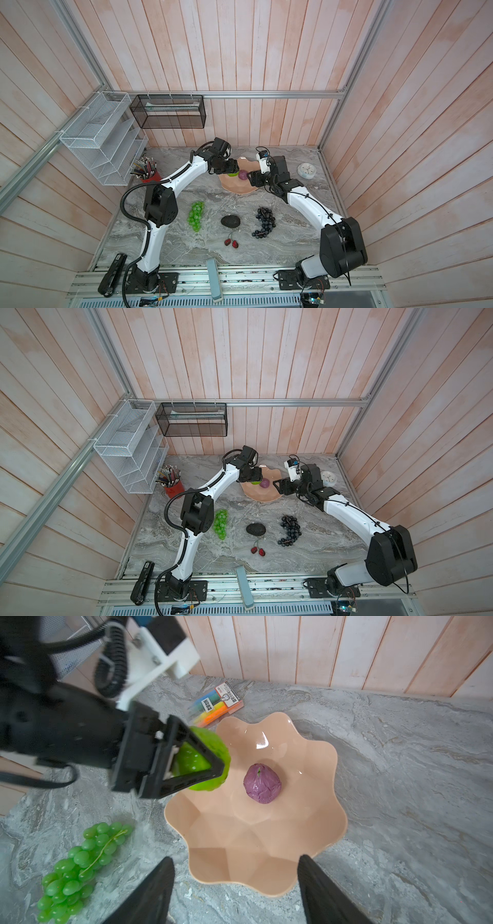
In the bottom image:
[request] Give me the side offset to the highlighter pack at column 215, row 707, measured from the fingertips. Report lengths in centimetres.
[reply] 3.9 cm to the left.
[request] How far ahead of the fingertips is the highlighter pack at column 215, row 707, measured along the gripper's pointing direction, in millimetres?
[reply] 367 mm.
